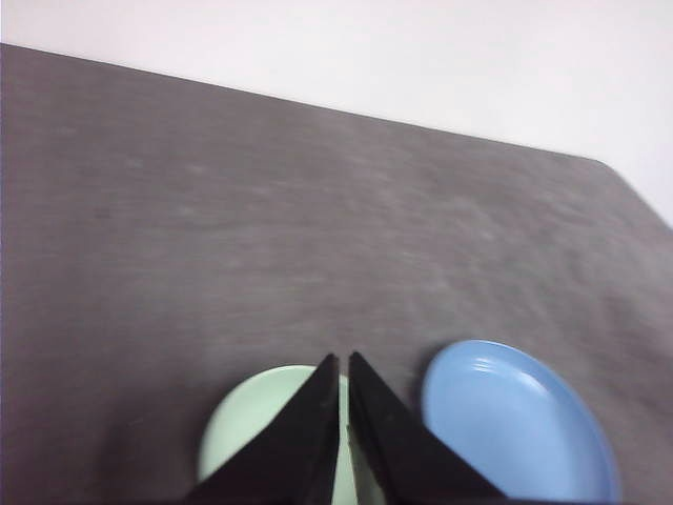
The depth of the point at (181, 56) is 644 mm.
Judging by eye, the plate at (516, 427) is 465 mm from the camera.
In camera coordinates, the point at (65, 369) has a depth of 344 mm.
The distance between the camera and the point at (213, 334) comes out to 411 mm.
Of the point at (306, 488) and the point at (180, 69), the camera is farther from the point at (180, 69).
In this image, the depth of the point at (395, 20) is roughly 702 mm.
